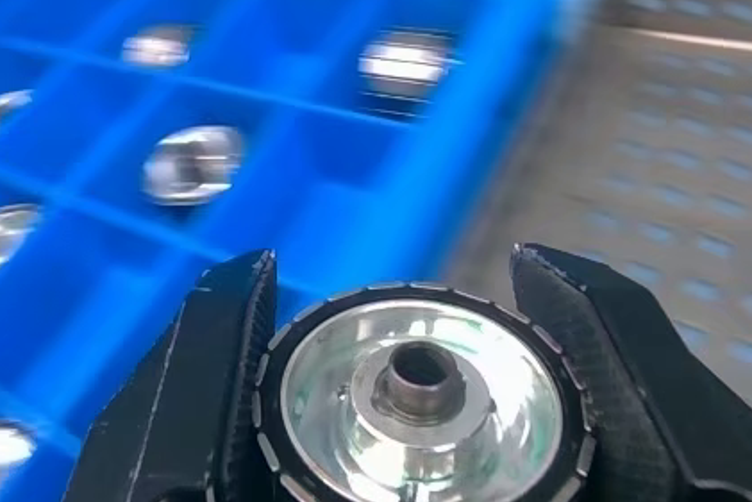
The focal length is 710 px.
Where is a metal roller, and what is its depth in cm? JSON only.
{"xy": [424, 433], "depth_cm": 6.8}
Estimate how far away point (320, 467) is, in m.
0.067
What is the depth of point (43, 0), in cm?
30.8
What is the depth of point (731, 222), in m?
0.216
